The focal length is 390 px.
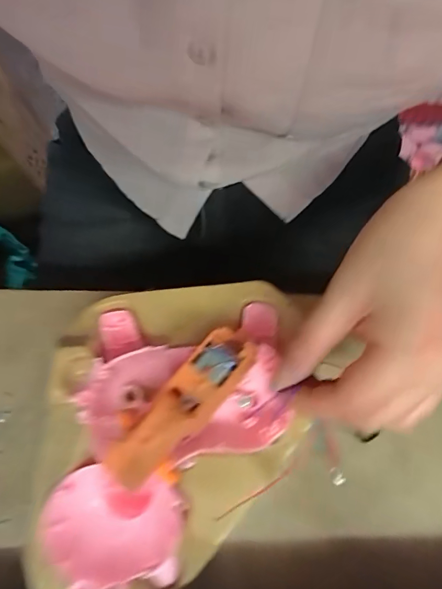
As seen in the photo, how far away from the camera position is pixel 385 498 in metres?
0.26

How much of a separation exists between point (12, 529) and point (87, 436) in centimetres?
10.0

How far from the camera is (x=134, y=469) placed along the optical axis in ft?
0.60

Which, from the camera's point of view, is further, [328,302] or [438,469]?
[438,469]

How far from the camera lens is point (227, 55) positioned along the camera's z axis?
18.2 cm

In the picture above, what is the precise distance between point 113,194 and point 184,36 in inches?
9.59

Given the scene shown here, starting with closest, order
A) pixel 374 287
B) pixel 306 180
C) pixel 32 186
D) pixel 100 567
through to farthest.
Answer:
pixel 374 287 → pixel 100 567 → pixel 306 180 → pixel 32 186

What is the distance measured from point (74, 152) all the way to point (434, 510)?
0.45 meters

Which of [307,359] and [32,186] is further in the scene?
[32,186]

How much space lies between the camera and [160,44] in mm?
183

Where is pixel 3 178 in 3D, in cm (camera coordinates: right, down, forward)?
(-45.2, -24.3, 80.1)

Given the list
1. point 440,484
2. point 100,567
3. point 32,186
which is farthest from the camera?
point 32,186

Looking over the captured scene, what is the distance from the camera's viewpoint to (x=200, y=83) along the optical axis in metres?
0.20

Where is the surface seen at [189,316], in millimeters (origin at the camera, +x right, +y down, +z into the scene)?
(-21, 14, 259)

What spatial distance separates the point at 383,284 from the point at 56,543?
21.5 centimetres

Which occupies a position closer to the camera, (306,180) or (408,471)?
(408,471)

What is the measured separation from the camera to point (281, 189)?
0.32m

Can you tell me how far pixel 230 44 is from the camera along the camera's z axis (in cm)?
17.8

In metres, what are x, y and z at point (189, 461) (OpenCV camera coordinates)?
(-0.018, 0.091, 0.221)

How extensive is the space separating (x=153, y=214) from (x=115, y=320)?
4.83 inches

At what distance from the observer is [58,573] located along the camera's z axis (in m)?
0.21

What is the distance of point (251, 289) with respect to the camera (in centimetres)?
26.1

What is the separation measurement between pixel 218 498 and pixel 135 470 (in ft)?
0.19
